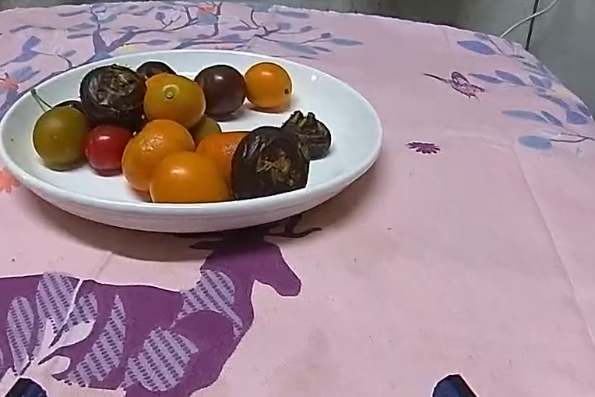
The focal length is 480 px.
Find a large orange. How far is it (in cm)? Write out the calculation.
Position in the image: (158, 140)
Edge pixels: (125, 177), (182, 125)
Size in the image = √((182 − 125)² + (177 − 125)²) = 77 px
Actual size ≈ 4.2 cm
Depth = focal length × actual size / size in the image = 480 × 4.2 / 77 = 26.2 cm
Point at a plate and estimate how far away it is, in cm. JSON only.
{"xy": [106, 200], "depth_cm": 21.4}
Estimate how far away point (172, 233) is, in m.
0.254
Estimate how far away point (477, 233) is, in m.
0.256
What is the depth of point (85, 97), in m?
0.274
